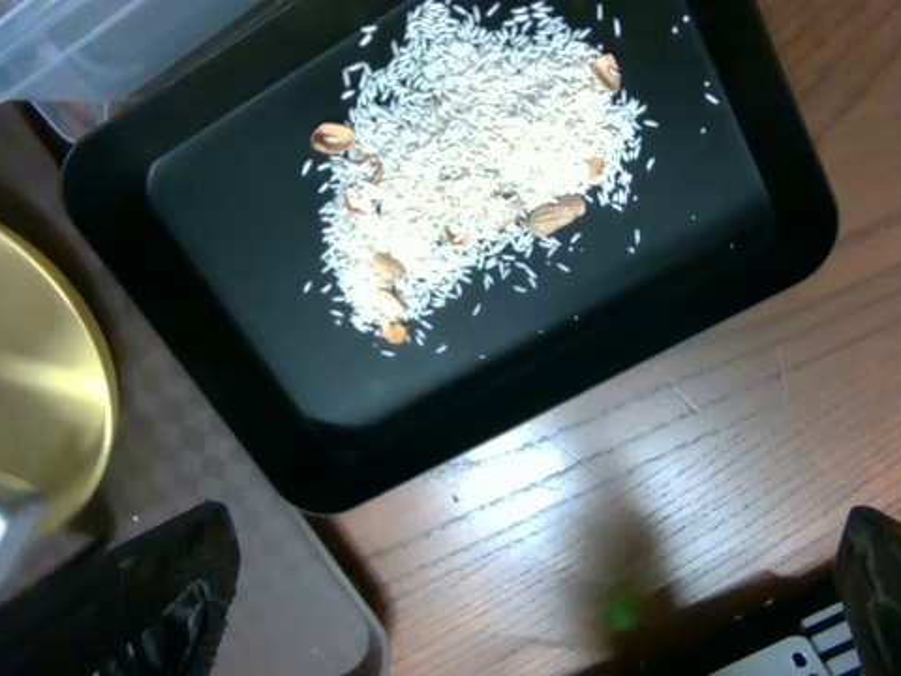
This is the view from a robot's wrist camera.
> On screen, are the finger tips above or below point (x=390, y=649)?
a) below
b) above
b
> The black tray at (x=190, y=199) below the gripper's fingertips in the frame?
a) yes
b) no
b
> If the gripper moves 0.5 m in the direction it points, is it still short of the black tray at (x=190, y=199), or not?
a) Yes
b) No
b
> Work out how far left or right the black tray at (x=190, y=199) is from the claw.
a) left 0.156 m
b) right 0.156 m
a
